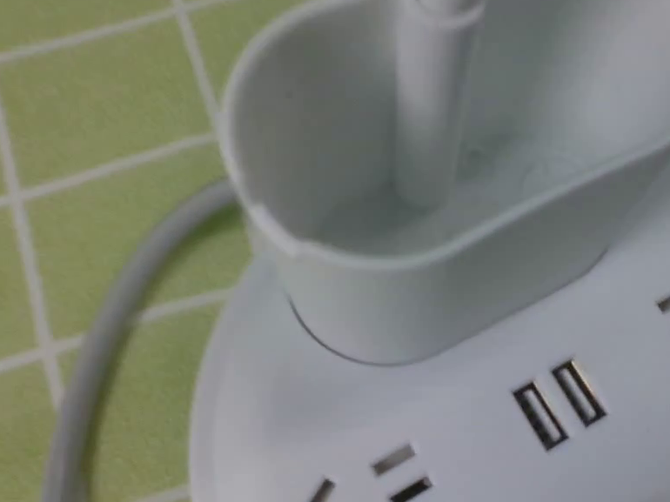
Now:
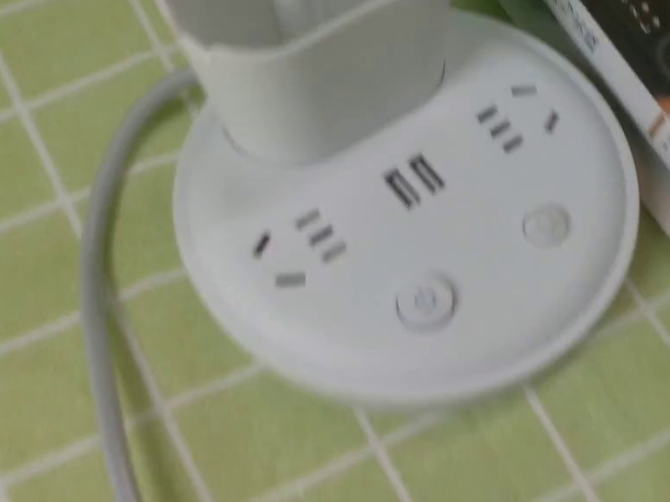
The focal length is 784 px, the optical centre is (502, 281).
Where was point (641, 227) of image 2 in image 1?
out of view
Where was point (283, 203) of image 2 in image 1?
[359, 423]
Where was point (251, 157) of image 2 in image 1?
[320, 345]
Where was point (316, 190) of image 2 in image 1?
[411, 406]
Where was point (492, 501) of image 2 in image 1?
out of view
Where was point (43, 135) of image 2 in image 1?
[33, 245]
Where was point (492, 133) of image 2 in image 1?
out of view
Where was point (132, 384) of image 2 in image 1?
out of view
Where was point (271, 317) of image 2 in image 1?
out of view
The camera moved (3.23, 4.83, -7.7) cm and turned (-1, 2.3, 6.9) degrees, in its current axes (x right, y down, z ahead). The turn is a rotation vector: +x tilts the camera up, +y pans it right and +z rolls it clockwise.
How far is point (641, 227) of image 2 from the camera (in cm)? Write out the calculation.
Match in image 1: out of view, so can't triangulate
Estimated depth ≈ 25.9 cm
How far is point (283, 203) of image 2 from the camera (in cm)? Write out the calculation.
Match in image 1: (359, 423)
Lens distortion: small
Without the rotation = (359, 423) rotated by (1, -2.3, -6.9) degrees = (344, 428)
Disparity in y = 428 - 203 = 225 px
Pixels from centre = 428 - 281 = 147 px
Depth = (focal length * move down - pixels from centre * move ahead) / disparity = (784 * 4.83 - 147 * (-7.7)) / 225 = (3786.72 - (-1131.9)) / 225 = 4918.62 / 225 = 21.9 cm
